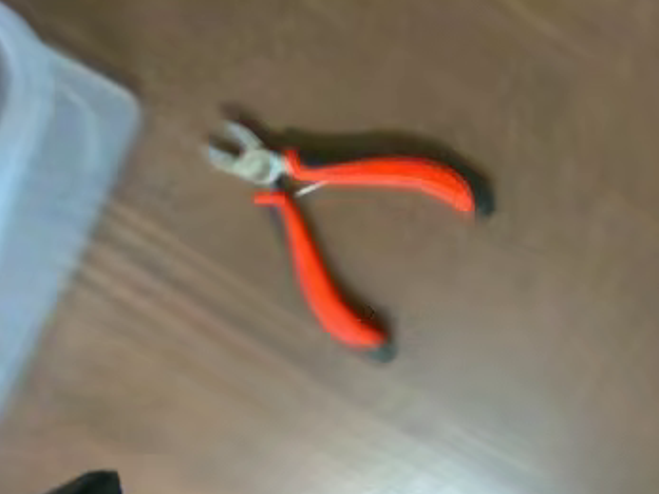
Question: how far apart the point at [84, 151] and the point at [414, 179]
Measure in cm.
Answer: about 12.8cm

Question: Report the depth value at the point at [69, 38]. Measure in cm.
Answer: about 24.9cm

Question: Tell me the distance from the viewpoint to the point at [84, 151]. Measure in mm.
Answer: about 254mm

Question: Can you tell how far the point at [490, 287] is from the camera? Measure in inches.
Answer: about 9.8in

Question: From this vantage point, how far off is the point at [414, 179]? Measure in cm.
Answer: about 24.0cm

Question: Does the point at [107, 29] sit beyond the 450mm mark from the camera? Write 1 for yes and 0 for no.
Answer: 0

